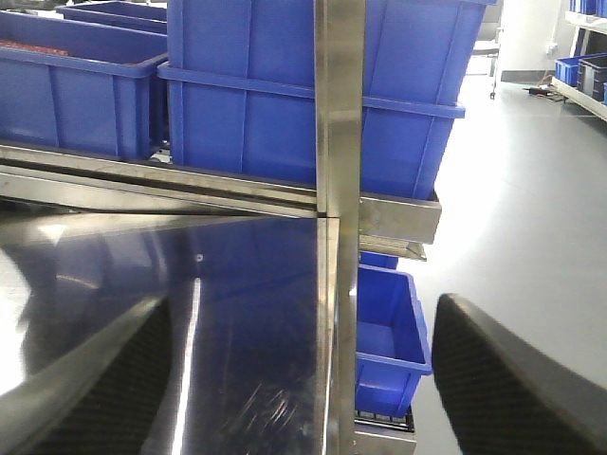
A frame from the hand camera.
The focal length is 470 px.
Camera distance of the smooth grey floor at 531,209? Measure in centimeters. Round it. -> 271
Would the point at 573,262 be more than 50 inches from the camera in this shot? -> yes
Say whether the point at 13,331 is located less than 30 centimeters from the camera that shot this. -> no
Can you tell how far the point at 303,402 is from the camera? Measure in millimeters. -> 415
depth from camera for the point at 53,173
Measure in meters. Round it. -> 0.78
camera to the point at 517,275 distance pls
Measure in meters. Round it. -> 2.14
